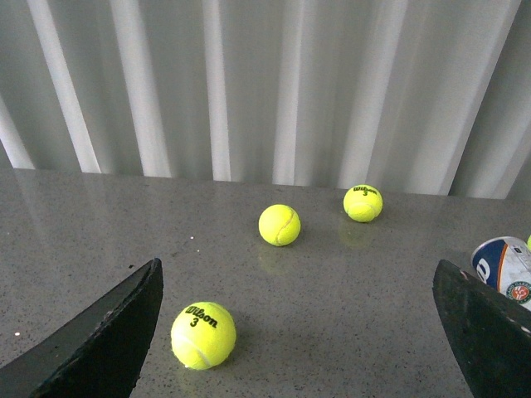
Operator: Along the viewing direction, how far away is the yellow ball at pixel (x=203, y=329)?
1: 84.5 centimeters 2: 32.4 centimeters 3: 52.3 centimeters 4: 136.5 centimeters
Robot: 2
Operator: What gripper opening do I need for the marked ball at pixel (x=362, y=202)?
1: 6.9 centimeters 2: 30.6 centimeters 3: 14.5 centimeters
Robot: 1
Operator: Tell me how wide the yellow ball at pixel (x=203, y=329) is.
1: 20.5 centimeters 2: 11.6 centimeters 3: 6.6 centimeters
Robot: 3
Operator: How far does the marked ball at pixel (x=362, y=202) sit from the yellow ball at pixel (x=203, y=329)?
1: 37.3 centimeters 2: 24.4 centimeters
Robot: 1
